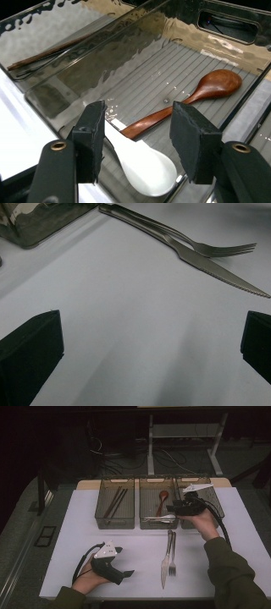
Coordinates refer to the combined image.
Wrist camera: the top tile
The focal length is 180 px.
Relative to the camera, the white spoon near (x=140, y=162) sits at a depth of 17.5 centimeters.
The range from the camera to the spot at pixel (x=175, y=88) is 25.5 centimeters.
The brown wooden spoon near (x=194, y=95) appears at a camera distance of 23.6 centimeters.
Judging by eye, the spot at pixel (x=101, y=83) is 25.0 centimeters from the camera.
The depth at the spot at pixel (x=68, y=121) is 23.2 centimeters.
Of the two, the spot at pixel (x=105, y=147) and the spot at pixel (x=200, y=75), the one nearest the camera is the spot at pixel (x=105, y=147).
Of the spot at pixel (x=26, y=150) and the spot at pixel (x=204, y=41), the lower depth value goes to the spot at pixel (x=26, y=150).
